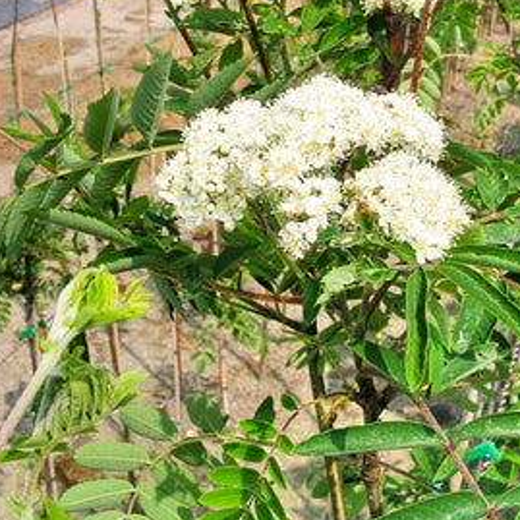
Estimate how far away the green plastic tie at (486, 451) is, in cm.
105.2
